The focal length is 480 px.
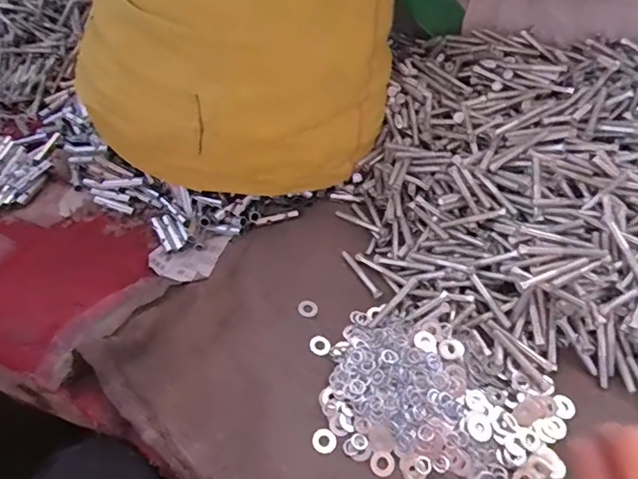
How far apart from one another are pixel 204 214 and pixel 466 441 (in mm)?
310

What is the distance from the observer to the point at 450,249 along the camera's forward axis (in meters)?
0.441

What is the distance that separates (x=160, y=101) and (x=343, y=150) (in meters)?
0.175

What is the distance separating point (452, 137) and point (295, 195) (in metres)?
0.166

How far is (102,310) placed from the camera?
414 mm

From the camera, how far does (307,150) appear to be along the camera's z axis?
0.448 metres

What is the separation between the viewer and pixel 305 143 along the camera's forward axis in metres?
0.445

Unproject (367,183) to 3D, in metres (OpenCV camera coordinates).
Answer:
(0.050, -0.057, 0.494)

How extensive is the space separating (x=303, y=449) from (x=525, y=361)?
0.615 ft

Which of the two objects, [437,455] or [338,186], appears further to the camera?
[338,186]

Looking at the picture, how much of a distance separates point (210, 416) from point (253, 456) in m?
0.043

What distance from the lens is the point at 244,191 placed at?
478mm

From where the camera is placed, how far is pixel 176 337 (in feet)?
1.268

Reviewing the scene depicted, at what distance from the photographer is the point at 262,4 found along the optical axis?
15.70 inches

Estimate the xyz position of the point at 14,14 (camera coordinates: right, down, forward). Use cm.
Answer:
(-42.0, -31.0, 66.7)

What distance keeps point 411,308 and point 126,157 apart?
335 millimetres

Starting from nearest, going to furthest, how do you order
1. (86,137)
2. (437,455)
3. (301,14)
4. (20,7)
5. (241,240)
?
(437,455)
(301,14)
(241,240)
(86,137)
(20,7)

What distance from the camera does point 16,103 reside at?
60.4cm

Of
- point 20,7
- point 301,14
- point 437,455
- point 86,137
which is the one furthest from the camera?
point 20,7

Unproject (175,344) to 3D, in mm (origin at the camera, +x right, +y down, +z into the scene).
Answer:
(-113, 83, 381)

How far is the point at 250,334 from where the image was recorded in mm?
399

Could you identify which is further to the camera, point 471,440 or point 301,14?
point 301,14

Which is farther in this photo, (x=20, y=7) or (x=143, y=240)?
(x=20, y=7)
